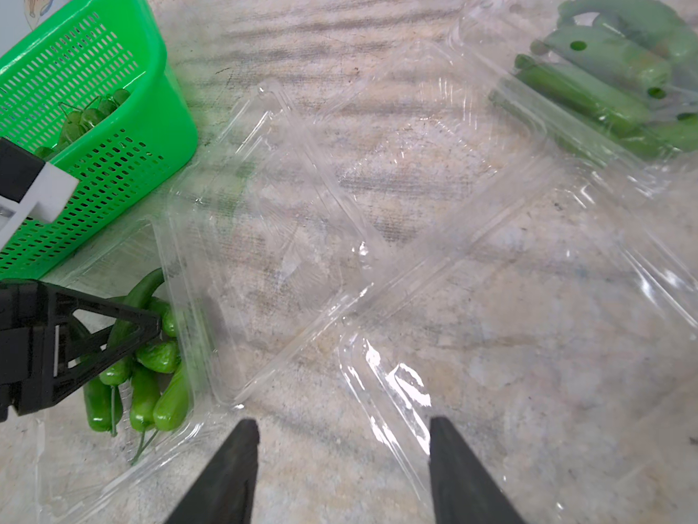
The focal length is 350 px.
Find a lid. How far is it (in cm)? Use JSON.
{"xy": [265, 253], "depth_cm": 30.5}
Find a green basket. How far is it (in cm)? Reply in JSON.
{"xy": [97, 48], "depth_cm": 45.3}
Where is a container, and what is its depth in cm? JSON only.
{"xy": [666, 43], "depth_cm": 21.7}
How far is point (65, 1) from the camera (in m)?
0.627
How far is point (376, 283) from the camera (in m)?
0.259
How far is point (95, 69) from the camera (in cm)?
46.5
